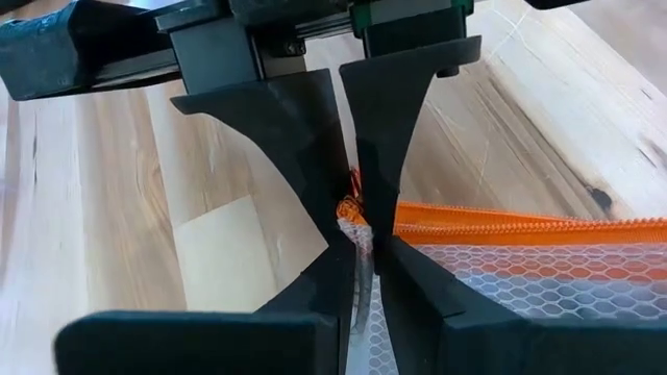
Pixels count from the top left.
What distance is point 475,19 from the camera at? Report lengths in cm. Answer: 17.7 cm.
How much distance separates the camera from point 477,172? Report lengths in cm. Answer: 14.3 cm.
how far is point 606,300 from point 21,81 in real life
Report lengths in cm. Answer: 19.2 cm.
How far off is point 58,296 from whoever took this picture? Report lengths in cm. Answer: 15.6 cm.
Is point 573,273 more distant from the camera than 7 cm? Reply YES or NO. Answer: YES.
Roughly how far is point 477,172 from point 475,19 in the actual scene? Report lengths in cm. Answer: 9.0 cm.
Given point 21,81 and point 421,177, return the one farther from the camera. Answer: Point 421,177.
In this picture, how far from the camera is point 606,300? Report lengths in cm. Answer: 11.0 cm.
